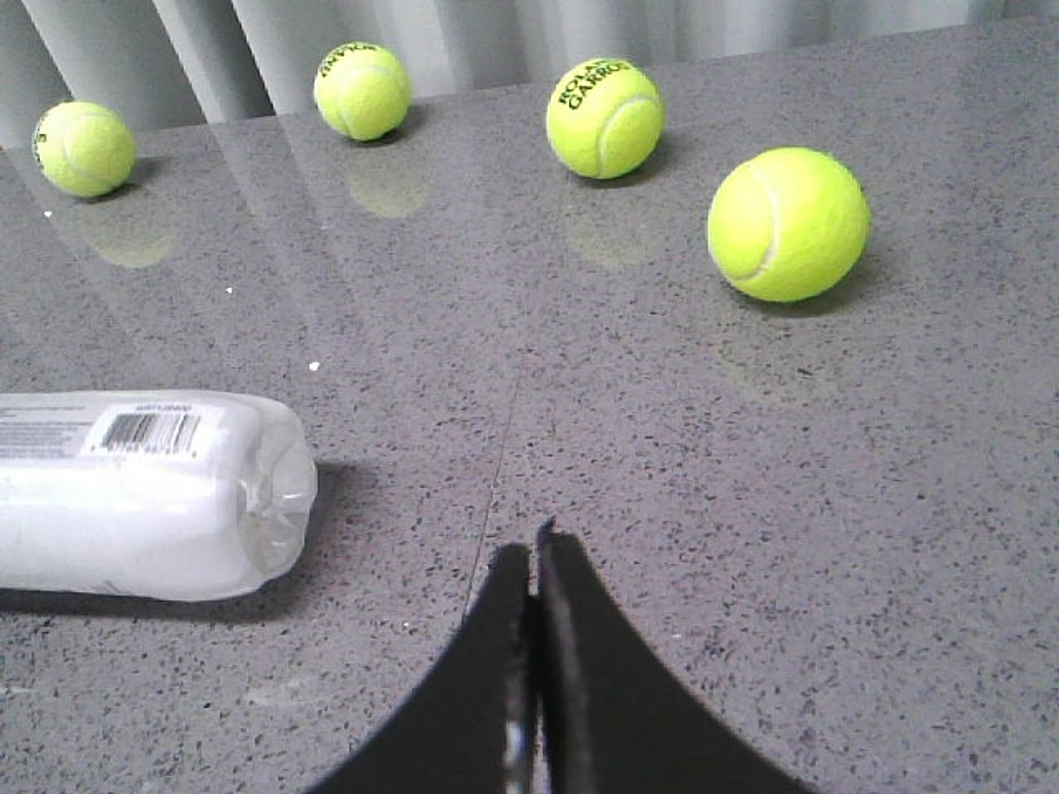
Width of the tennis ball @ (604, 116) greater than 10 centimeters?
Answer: no
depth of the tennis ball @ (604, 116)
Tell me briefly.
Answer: It's 45.1 centimeters away.
